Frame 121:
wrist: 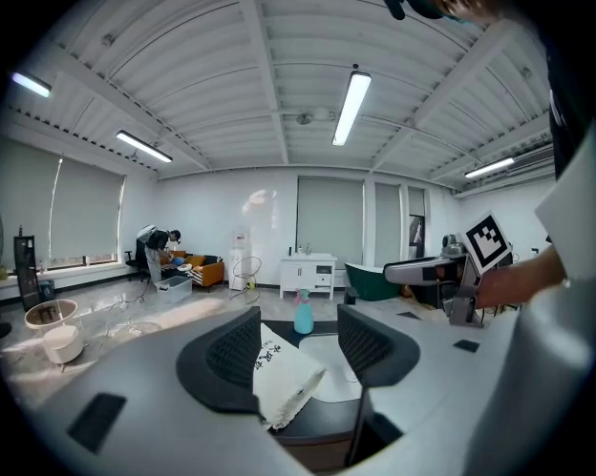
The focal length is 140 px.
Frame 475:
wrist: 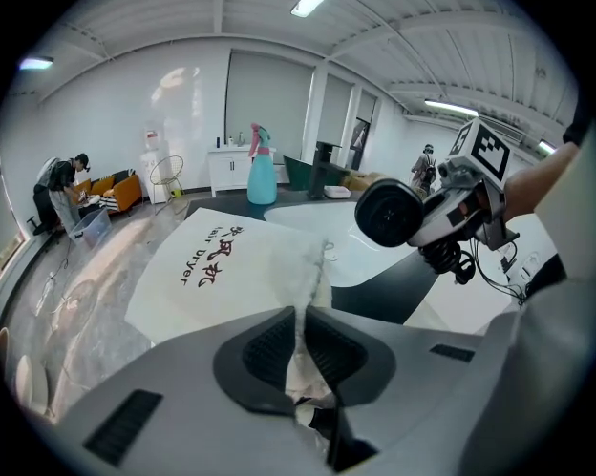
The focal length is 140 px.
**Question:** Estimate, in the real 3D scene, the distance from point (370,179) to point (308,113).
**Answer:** about 1.81 meters

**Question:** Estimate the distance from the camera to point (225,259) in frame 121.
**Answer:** about 3.00 meters

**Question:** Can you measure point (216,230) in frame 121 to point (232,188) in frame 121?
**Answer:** about 1.02 meters

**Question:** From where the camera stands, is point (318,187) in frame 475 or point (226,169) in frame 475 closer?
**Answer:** point (318,187) in frame 475

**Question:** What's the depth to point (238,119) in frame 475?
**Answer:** about 1.93 meters

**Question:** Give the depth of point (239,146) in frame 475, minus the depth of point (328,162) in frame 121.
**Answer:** -0.73 meters

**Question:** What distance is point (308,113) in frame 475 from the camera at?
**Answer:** about 2.30 meters

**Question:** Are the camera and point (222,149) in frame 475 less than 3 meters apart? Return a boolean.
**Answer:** true

